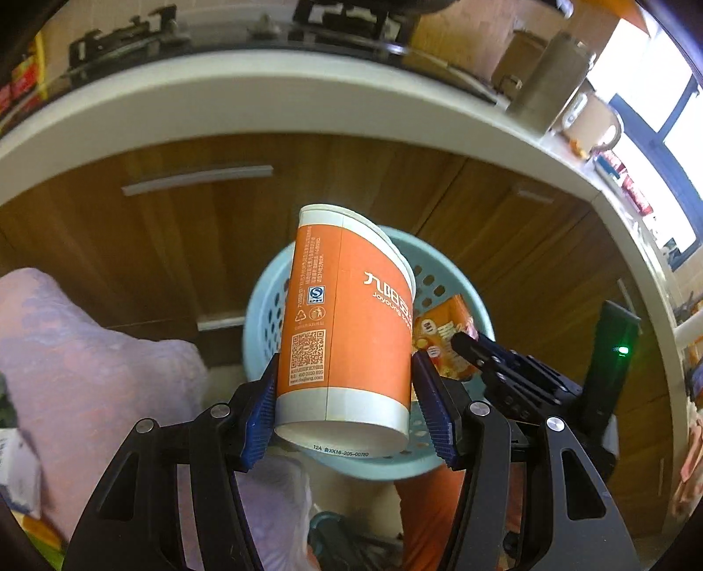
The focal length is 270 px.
The white countertop near (x=264, y=106) to the light blue perforated waste basket near (x=417, y=465), how far?

Looks like 31.2 centimeters.

Identify whichever of the surface at (x=285, y=185) and the light blue perforated waste basket near (x=417, y=465) lies farther from the camera.

It's the surface at (x=285, y=185).

Where along the depth axis is the surface at (x=288, y=422), counting from the camera?

That's 8.1 centimeters.

Am I right that the surface at (x=521, y=221) is closer to the camera than the white countertop near (x=264, y=106), or not?

no

Quick check: how far is the surface at (x=295, y=388) from the surface at (x=432, y=398)?

approx 4.7 centimeters

depth check: the surface at (x=483, y=365) vs the surface at (x=295, y=388), which is farther

It's the surface at (x=483, y=365).

